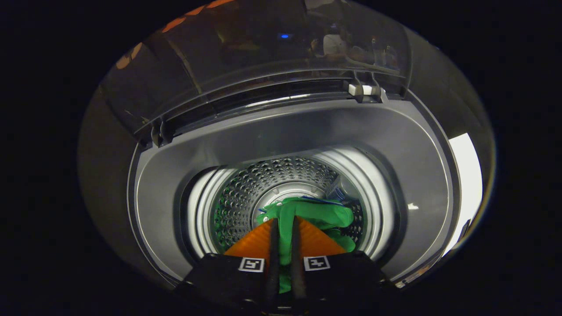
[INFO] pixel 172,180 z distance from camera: 0.145 meters.
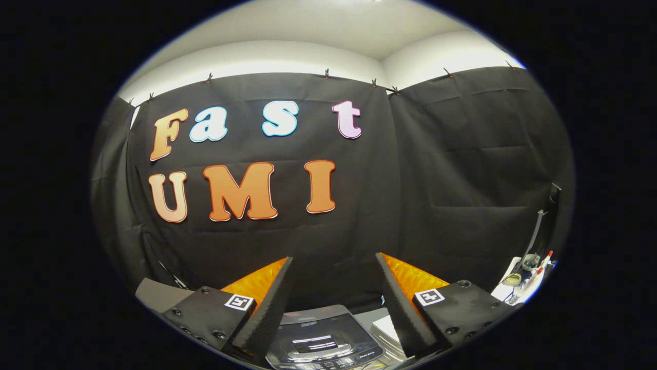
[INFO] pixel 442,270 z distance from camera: 0.796 meters.
